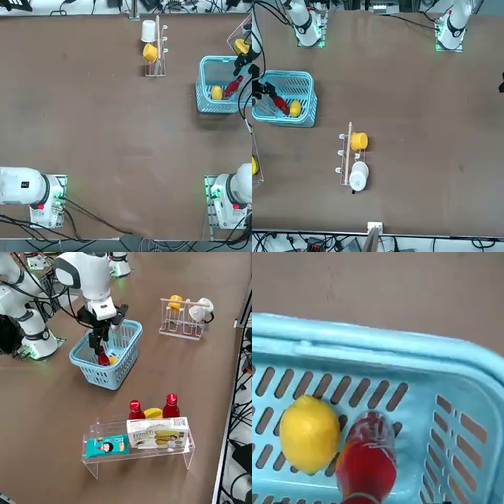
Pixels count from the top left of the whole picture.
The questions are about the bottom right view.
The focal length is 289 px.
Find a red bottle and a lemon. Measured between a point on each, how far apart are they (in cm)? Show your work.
Red bottle: pixel (366, 475), depth ≈ 21.0 cm
Lemon: pixel (311, 433), depth ≈ 28.8 cm
Offset in the image plane ≈ 6.5 cm
Depth offset = 28.8 − 21.0 = 7.8 cm
Total distance = √(offset in the image plane² + depth offset²) = √(6.5² + 7.8²) = 10.2 cm
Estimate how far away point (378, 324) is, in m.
0.315
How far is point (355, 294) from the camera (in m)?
0.307
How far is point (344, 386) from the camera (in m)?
0.333
